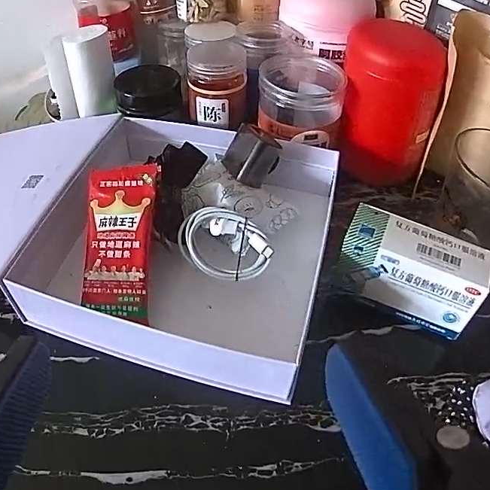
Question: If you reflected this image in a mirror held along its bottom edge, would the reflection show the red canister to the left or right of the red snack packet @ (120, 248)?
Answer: right

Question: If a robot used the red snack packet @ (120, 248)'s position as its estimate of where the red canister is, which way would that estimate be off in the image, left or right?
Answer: left

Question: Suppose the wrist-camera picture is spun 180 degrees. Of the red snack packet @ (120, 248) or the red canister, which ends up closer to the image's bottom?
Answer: the red canister

